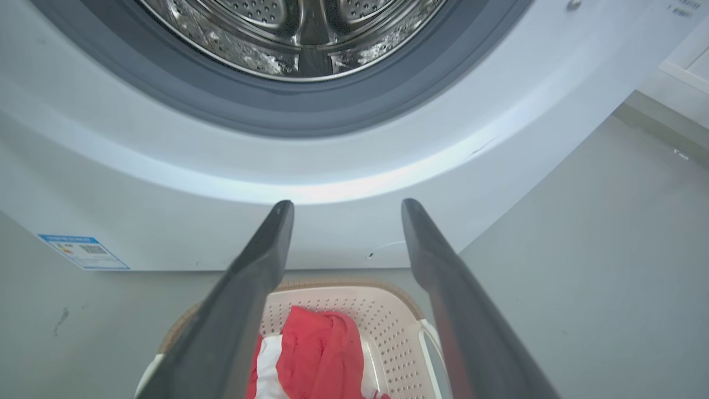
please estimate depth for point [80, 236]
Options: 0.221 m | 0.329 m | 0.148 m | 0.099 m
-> 0.329 m
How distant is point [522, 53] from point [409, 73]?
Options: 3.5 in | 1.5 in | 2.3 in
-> 3.5 in
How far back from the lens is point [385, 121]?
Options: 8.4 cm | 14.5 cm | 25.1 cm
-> 25.1 cm
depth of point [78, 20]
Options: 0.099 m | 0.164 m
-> 0.164 m
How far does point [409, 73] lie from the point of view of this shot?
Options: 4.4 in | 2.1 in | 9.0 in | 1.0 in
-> 9.0 in
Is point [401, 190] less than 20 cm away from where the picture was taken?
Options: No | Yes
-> No
